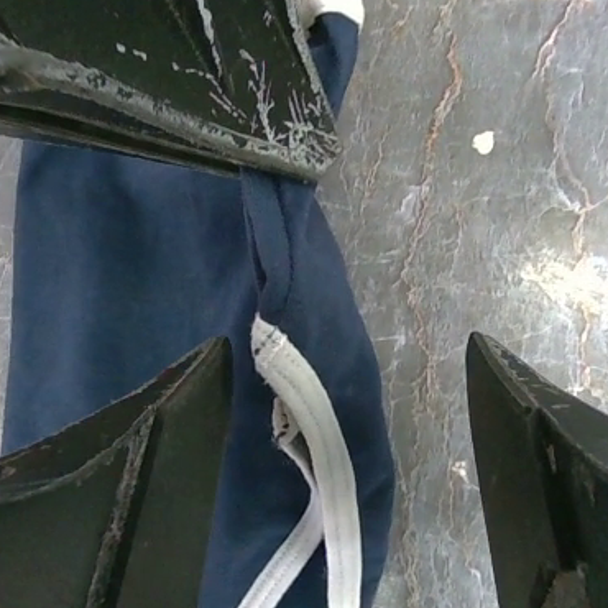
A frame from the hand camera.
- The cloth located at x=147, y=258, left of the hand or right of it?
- Left, judging by the image.
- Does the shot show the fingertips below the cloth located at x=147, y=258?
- Yes.
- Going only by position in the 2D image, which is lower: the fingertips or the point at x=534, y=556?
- The point at x=534, y=556 is lower in the 2D image.
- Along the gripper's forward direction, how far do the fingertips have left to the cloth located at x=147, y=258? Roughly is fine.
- About 2 in.
